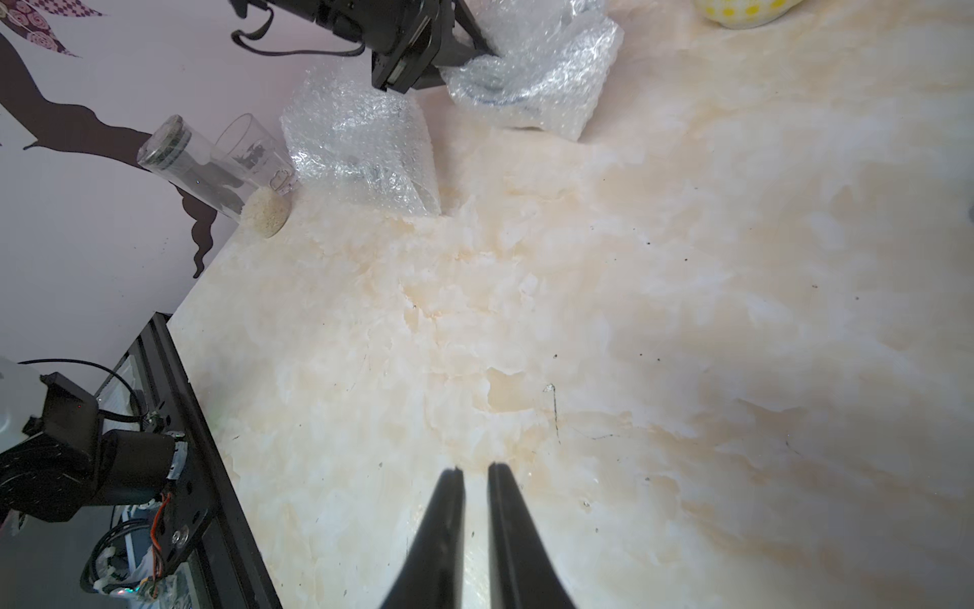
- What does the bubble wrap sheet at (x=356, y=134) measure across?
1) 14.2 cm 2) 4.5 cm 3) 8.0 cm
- 1
